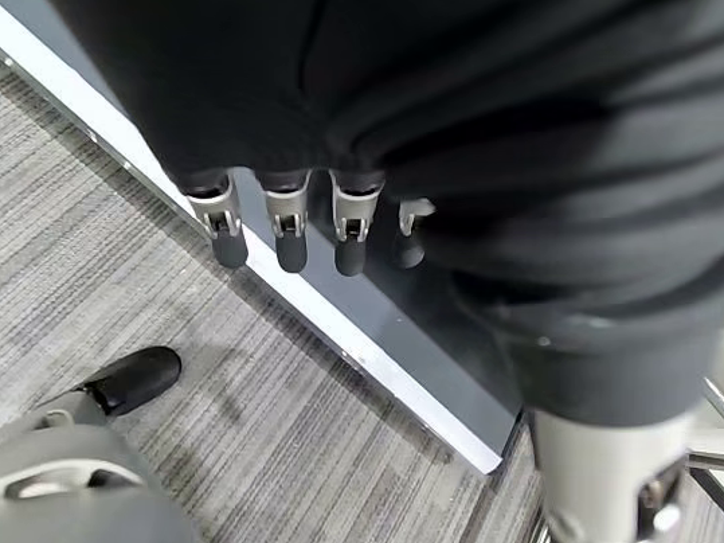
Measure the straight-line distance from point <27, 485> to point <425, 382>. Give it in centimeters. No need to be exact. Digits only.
46

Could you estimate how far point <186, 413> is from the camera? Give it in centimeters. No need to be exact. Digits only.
55

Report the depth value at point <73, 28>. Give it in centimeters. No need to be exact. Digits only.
6

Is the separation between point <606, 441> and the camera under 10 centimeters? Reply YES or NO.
YES.

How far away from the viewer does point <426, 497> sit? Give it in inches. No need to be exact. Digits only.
27

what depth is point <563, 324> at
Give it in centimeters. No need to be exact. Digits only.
6

